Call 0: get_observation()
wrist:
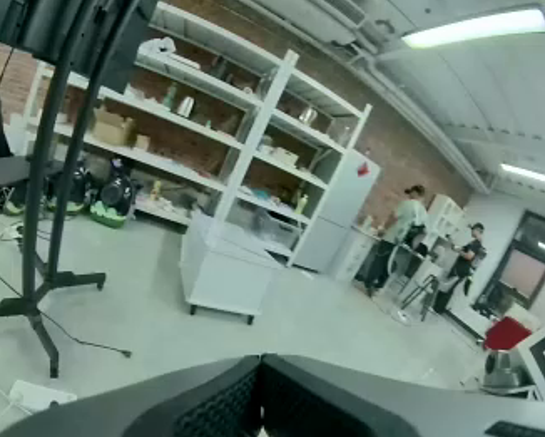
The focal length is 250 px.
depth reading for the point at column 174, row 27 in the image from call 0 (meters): 2.01
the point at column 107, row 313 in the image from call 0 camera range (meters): 1.01
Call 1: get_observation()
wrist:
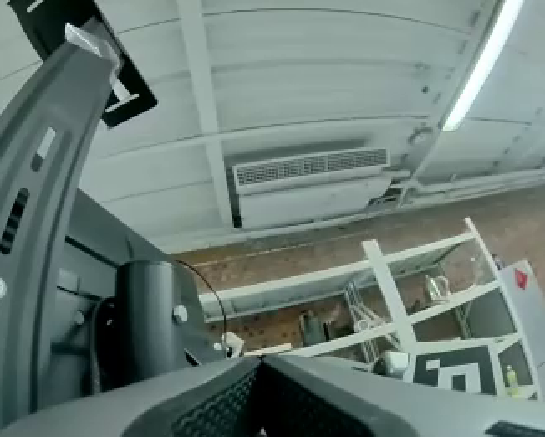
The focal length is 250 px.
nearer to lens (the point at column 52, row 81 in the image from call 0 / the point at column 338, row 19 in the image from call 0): point at column 52, row 81 in the image from call 0
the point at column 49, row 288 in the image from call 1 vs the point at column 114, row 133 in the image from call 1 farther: point at column 114, row 133 in the image from call 1
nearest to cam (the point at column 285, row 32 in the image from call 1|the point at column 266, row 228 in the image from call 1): point at column 285, row 32 in the image from call 1
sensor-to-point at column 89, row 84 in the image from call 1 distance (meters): 0.19
